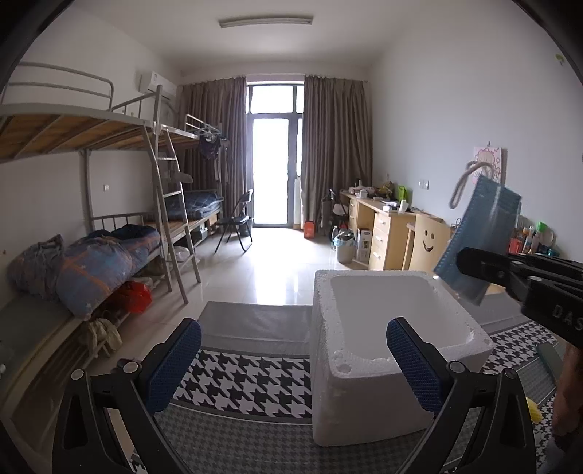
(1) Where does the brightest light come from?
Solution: The glass door at the back
(2) Q: distance between the houndstooth mat at [244, 382] and the white foam box at [350, 393]?
Solution: 20.3 cm
(3) Out of the white foam box at [350, 393] and the houndstooth mat at [244, 382], which is closer in?
Solution: the white foam box
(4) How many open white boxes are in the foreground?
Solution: One
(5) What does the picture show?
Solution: A black gripper holds a blue item by its loop above an open white box, in a dorm-like room with bunk beds and desks.
